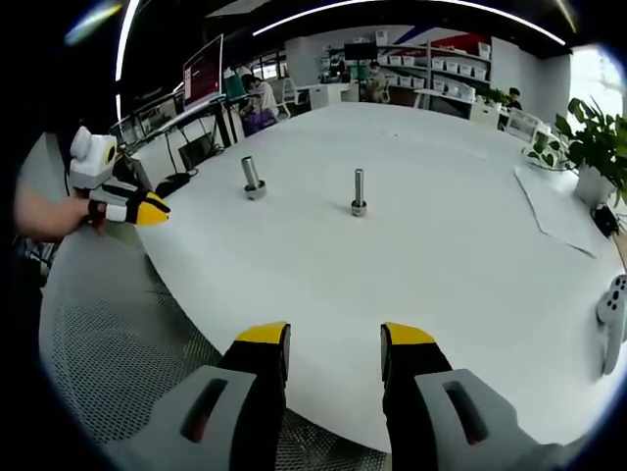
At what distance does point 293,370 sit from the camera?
13.5 cm

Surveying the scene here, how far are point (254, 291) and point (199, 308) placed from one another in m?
0.07

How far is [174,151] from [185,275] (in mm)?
2160

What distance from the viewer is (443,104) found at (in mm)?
3519

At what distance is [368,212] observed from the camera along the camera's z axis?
10.38 inches

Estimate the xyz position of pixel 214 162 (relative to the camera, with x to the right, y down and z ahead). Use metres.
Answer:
(-0.324, -0.211, 0.513)

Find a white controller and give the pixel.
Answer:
(611, 319)

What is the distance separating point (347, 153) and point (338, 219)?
22.0cm

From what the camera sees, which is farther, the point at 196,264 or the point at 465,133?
the point at 465,133

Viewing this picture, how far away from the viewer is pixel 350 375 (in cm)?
12.9

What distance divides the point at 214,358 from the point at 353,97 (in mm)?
4302

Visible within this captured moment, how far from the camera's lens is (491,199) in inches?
10.28

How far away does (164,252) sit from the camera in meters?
0.25

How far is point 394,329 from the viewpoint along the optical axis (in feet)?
0.31

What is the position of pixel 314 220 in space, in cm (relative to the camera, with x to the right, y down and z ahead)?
(-1.3, -1.9, 26.4)

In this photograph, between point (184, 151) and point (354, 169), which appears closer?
point (354, 169)

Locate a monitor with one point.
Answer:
(203, 71)

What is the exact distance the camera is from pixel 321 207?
283 millimetres

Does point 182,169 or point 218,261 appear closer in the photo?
point 218,261
